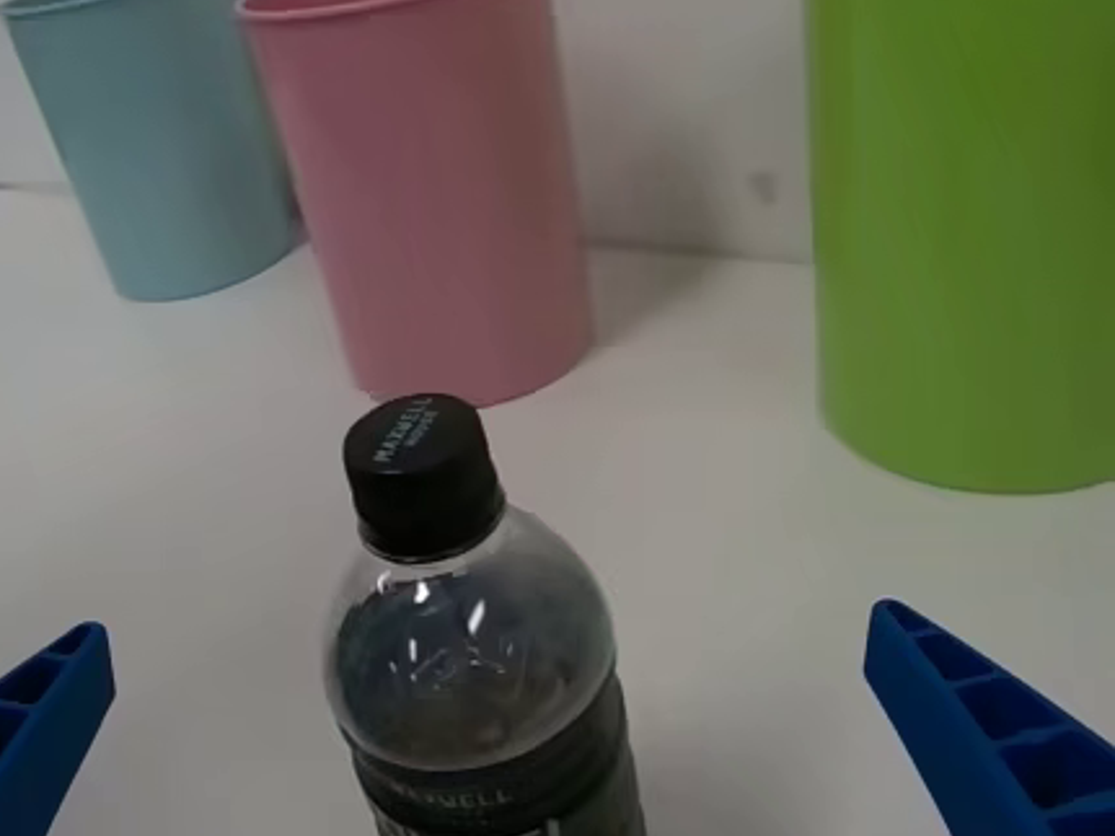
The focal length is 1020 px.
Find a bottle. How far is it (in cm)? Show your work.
Position in the image: (482, 731)
Opposite edges: (348, 742), (621, 696)
Size in the image = sqrt((621 - 348)**2 + (742 - 696)**2) = 277 px
Actual size ~ 6.3 cm
Distance = focal length * actual size / size in the image = 1020 * 6.3 / 277 = 23.2 cm
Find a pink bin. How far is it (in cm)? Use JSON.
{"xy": [425, 166], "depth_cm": 49.6}
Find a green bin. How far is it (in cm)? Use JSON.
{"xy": [968, 213], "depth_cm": 37.8}
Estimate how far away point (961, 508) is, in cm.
42.5
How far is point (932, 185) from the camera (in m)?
0.38
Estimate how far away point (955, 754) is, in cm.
11.3
